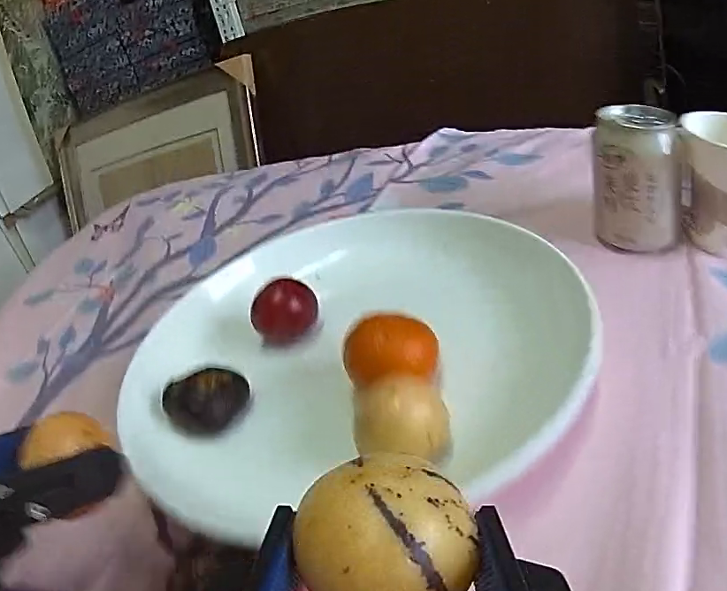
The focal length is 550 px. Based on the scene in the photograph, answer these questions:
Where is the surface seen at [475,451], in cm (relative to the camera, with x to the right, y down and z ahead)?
(4.9, 6.8, 22.8)

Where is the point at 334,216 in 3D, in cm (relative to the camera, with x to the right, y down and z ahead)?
(-2.5, -7.0, 47.7)

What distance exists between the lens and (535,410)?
22.7 cm

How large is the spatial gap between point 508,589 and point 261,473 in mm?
188

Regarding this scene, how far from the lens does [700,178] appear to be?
296 millimetres

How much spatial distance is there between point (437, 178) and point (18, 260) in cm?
133.8

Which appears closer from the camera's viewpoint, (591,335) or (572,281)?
(591,335)

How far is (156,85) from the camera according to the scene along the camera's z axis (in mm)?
1333

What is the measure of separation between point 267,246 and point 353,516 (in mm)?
307

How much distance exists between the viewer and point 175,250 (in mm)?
502

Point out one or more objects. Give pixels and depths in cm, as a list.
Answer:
- yellow striped fruit [386,542]: 9.2 cm

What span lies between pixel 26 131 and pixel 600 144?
155.6cm

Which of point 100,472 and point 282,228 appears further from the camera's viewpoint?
point 282,228

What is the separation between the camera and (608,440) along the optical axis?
223 mm

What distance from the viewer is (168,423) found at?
281 millimetres

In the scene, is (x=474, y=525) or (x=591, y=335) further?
(x=591, y=335)

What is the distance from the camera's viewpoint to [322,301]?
36.2 cm

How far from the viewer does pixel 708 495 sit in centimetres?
18.1
